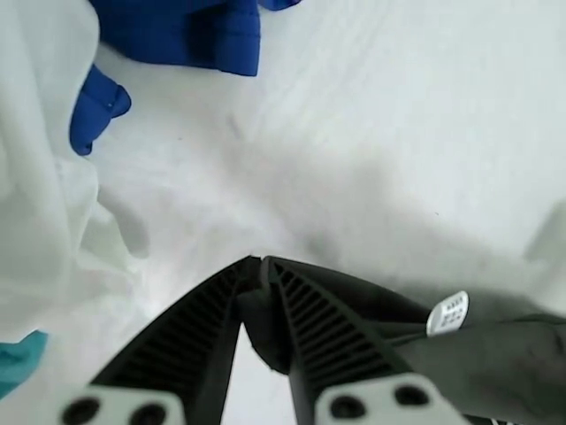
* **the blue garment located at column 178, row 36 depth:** 0.134 m
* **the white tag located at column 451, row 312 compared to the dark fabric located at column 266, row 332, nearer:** the dark fabric
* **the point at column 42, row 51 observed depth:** 0.108 m
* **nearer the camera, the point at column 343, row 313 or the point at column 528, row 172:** the point at column 343, row 313
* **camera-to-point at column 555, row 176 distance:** 0.166 m
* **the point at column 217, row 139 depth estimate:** 0.156 m
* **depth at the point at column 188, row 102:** 0.151 m
